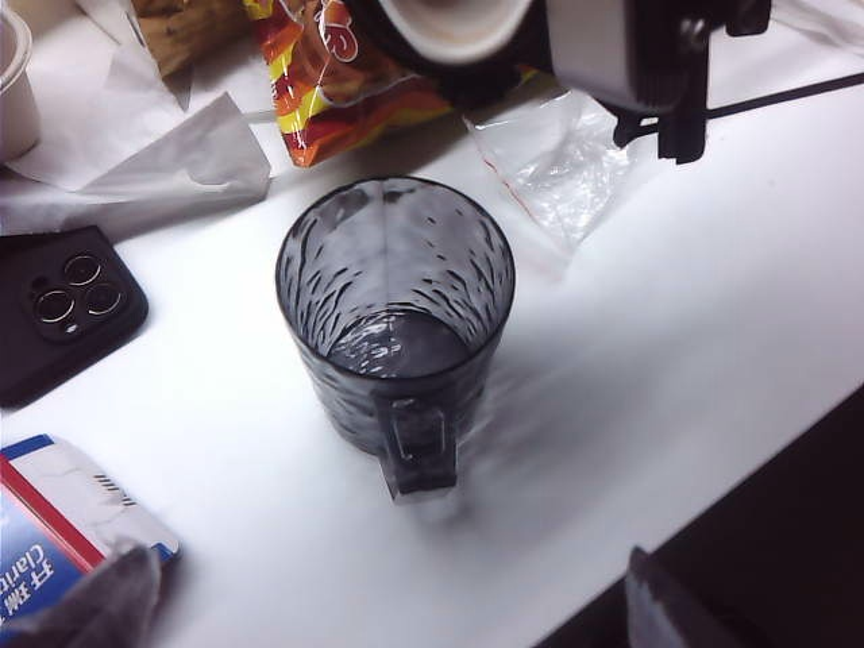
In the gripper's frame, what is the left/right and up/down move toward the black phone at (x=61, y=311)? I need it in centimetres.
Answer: 16.3 centimetres to the left; 4.8 centimetres down
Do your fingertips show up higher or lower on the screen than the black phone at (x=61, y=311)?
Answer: lower
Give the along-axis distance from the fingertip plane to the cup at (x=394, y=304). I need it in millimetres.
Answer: 185 millimetres
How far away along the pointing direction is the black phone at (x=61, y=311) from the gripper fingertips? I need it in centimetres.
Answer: 17.8 centimetres
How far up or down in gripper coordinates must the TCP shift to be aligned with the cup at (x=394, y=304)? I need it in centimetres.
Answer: 4.8 centimetres down
